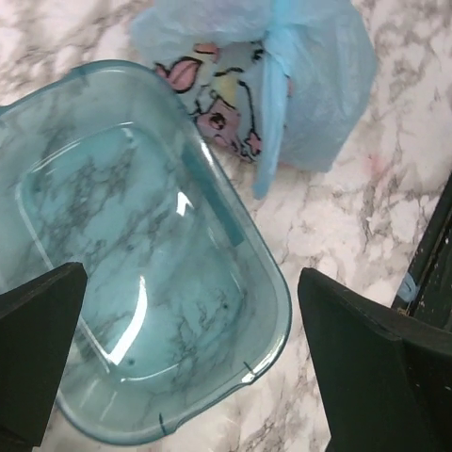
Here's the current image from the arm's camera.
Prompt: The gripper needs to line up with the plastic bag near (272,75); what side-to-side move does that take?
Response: right by 7.2 centimetres

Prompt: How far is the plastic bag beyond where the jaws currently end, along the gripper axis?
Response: roughly 25.1 centimetres

